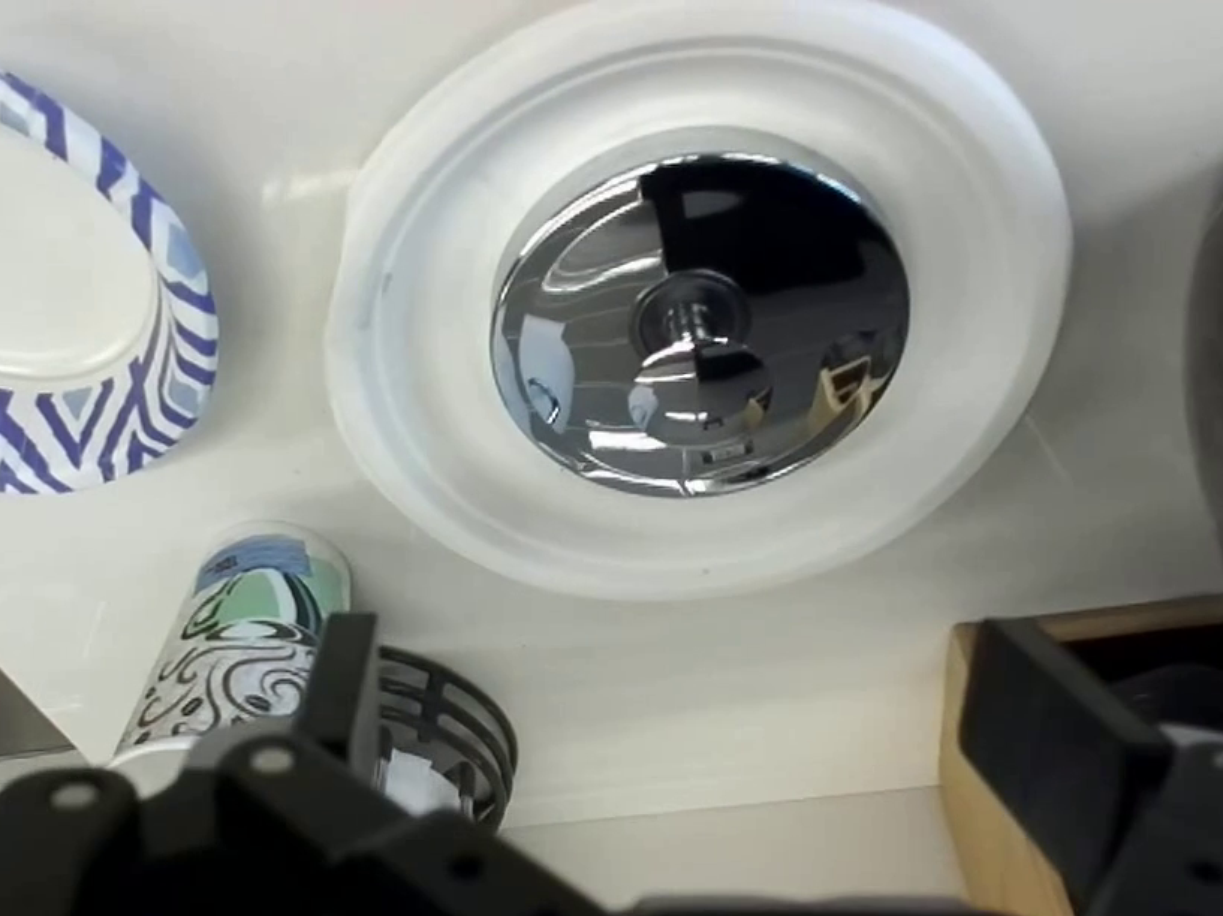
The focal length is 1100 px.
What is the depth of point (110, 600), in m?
0.472
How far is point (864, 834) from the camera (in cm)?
53.0
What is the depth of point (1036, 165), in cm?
29.0
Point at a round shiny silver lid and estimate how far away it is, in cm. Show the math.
Position in the image: (702, 289)
Edge pixels: (494, 324), (906, 324)
Apparent size = 906 - 494 = 412 px
Real size: about 12.7 cm
Distance from the camera = focal length * real size / apparent size = 1100 * 12.7 / 412 = 33.9 cm
